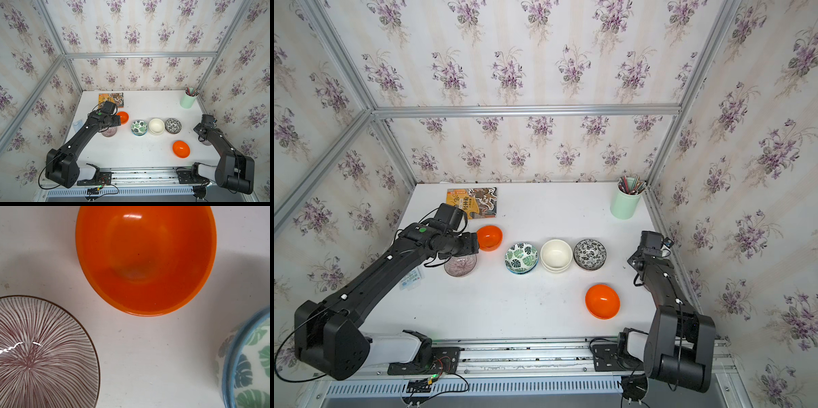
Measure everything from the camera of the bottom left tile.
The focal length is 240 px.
Input: Please tell me the depth of the orange bowl at (146,236) as seen from the camera. Tell me briefly.
Output: 23.4 cm or so.
Input: Please tell me the depth of pixel (151,208) as seen from the camera. Tell me briefly.
Output: 22.0 cm or so.
Input: Please tell me the depth of the purple striped bowl at (17,379) as seen from the camera. Tell me briefly.
Output: 20.2 cm or so.
Input: Please tell me the depth of pixel (152,290) as seen from the camera. Tell me briefly.
Output: 22.2 cm or so.
Input: Please tell me the depth of pixel (94,235) as seen from the camera. Tell me briefly.
Output: 20.1 cm or so.
Input: Please tell me the depth of pixel (237,401) as seen from the camera. Tell me briefly.
Output: 24.7 cm or so.
Input: Find which of pixel (74,274) and pixel (17,302) lies farther from the camera. Tell me briefly.
Output: Pixel (74,274), it's more distant.
Input: How far is pixel (0,284) from me, looking through this camera? Tell me briefly.
Output: It's 20.8 cm away.
